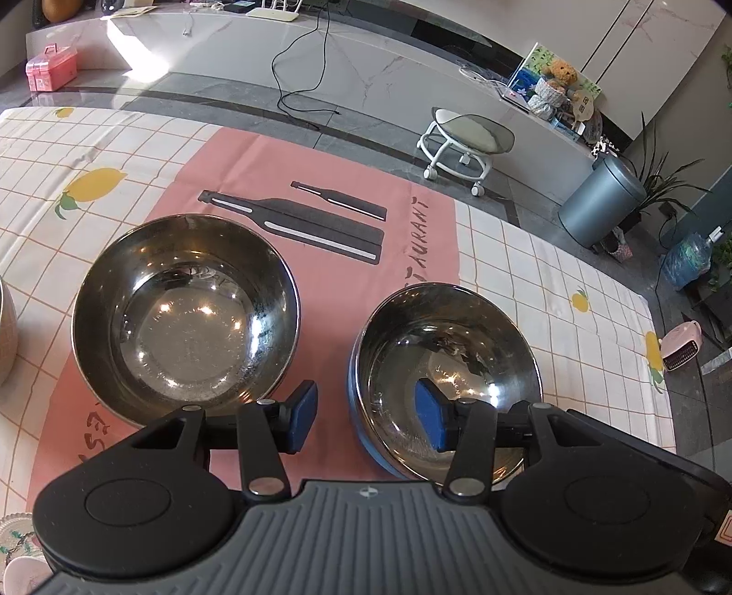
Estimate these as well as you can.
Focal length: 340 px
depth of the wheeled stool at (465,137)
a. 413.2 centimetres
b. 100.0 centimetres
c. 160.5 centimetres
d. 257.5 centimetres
b.

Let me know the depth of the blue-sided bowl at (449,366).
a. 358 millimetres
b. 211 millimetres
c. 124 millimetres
b.

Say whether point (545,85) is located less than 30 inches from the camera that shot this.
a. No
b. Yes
a.

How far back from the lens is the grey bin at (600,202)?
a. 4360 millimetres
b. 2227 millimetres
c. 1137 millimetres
c.

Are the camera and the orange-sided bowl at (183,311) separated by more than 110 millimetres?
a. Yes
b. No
a.

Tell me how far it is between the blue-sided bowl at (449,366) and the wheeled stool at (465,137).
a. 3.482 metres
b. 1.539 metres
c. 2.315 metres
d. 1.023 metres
d.

